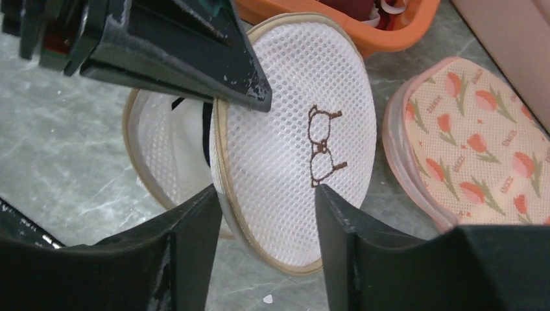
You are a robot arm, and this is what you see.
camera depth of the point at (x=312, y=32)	164 mm
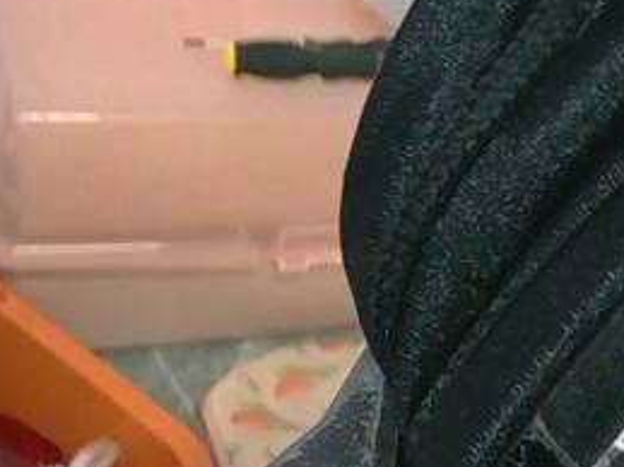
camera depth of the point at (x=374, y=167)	107 mm
